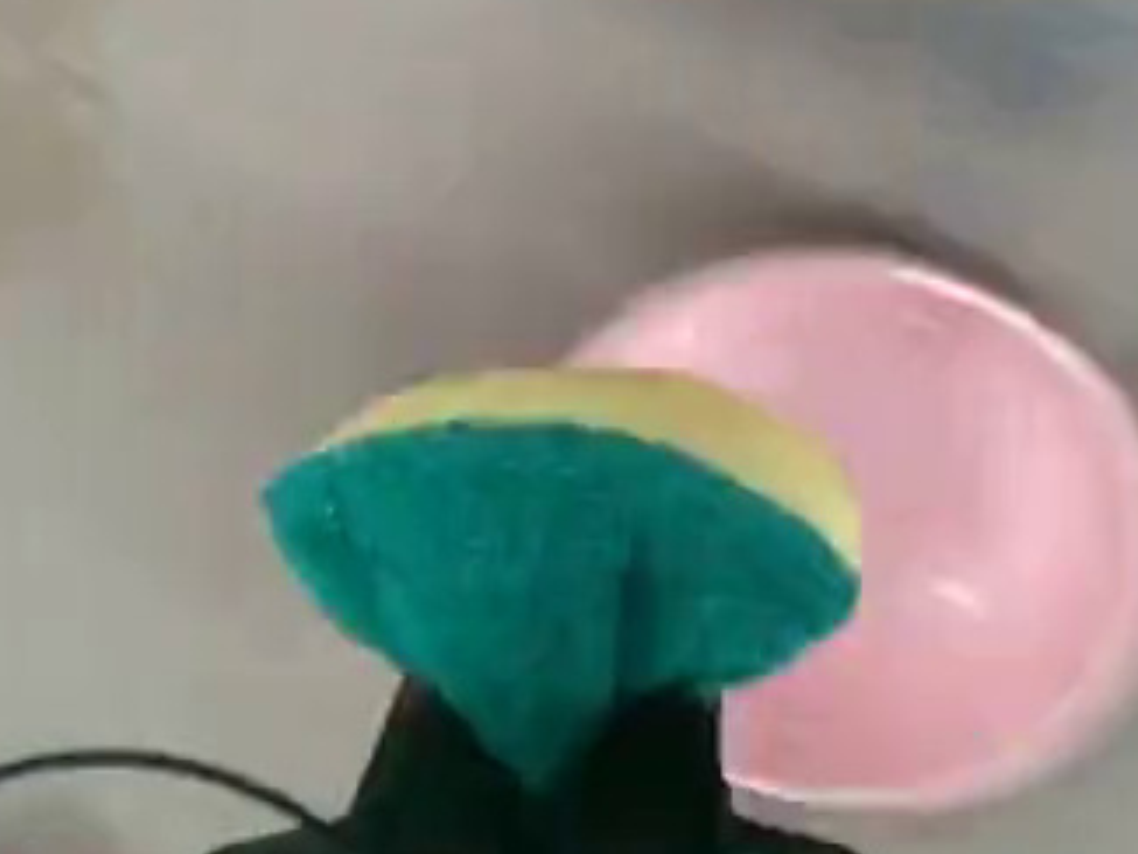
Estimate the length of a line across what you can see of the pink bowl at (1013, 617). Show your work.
Physical size ≈ 12.9 cm
Edge pixels: (809, 249), (1007, 787)
Size in pixels = √((1007 - 809)² + (787 - 249)²) = 573 px
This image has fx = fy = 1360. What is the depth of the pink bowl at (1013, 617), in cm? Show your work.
Depth = focal length · physical size / size in pixels = 1360 · 12.9 / 573 = 30.6 cm
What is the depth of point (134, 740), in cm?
42.3
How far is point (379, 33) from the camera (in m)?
0.324
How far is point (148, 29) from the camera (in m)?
0.335
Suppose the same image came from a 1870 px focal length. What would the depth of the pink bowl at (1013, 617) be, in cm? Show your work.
Depth = focal length · physical size / size in pixels = 1870 · 12.9 / 573 = 42.1 cm
